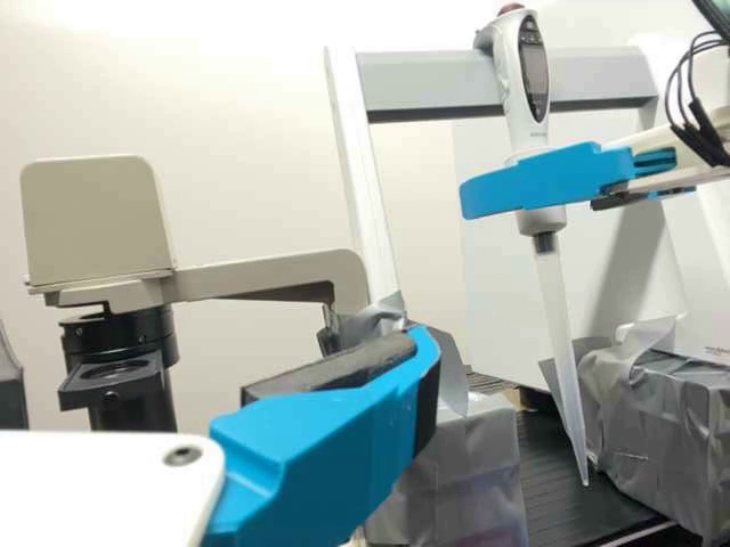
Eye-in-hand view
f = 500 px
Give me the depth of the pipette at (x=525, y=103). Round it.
Roughly 38 cm from the viewpoint.
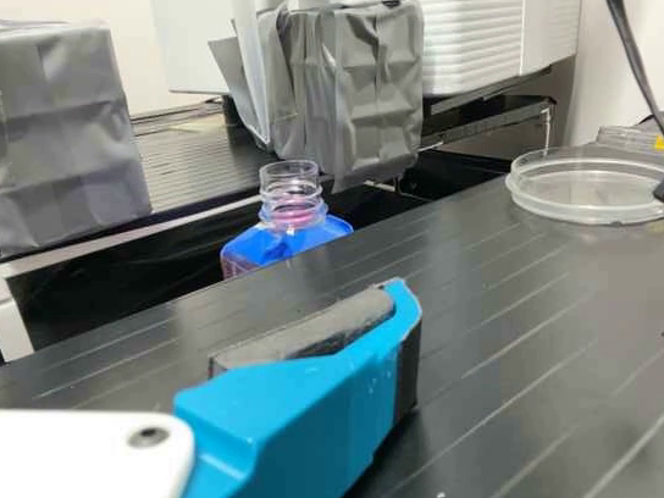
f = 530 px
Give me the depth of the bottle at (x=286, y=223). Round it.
Roughly 31 cm from the viewpoint.
